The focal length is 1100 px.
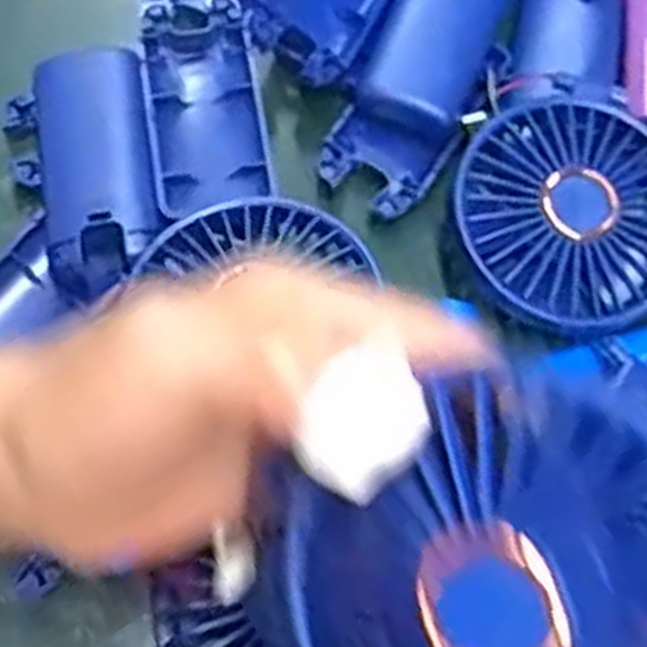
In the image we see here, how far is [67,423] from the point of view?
0.222 meters

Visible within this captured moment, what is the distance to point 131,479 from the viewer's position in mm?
241

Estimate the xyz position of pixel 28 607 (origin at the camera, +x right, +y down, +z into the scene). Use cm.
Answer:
(-10.1, 9.6, 38.3)

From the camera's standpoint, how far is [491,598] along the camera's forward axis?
20.3cm

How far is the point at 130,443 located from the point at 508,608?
0.079m

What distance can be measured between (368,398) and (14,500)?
90 mm

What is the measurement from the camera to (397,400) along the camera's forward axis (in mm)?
208

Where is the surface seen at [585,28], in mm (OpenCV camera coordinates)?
(110, -125, 464)

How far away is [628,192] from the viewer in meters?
0.423

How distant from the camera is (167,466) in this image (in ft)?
0.793

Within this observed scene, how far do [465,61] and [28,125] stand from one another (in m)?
0.181

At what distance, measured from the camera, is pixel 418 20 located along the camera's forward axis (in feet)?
1.475

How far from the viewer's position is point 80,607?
1.265 ft

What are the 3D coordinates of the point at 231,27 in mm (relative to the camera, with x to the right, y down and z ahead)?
(-37, -120, 435)

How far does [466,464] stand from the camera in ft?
0.688
